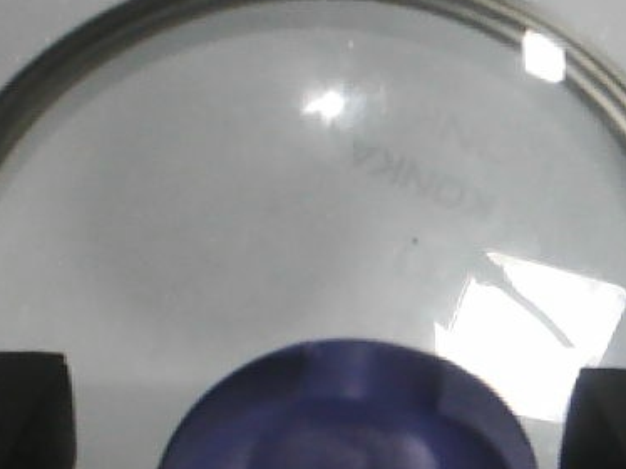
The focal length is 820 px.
> Work out how far the spot at (x=82, y=438) is from the camera's viewpoint. (in m) Reply in plain English.
The spot at (x=82, y=438) is at a depth of 0.187 m.
> What's the distance from my viewpoint to the spot at (x=327, y=309) (m)? Reply in plain English.
The image puts the spot at (x=327, y=309) at a depth of 0.181 m.
> If I'm looking through this camera, how far away is the spot at (x=89, y=320) (m)? Reply in plain English.
Along the camera's viewing axis, the spot at (x=89, y=320) is 0.179 m out.
> Checking: how far is the spot at (x=14, y=203) from my camera right now (m)? Reply in plain English.
The estimated depth of the spot at (x=14, y=203) from the camera is 0.170 m.
> I'm wondering how far the spot at (x=82, y=438) is from the spot at (x=327, y=309). (in m) Reply in plain English.
The segment joining the spot at (x=327, y=309) and the spot at (x=82, y=438) has a length of 0.063 m.
> I want to know how far the spot at (x=176, y=62) is from the camera. (in m) Reply in plain English.
The camera is separated from the spot at (x=176, y=62) by 0.164 m.
> What's the camera's distance to the spot at (x=89, y=54) (m)? Reply in plain English.
Seen from the camera, the spot at (x=89, y=54) lies at a depth of 0.161 m.
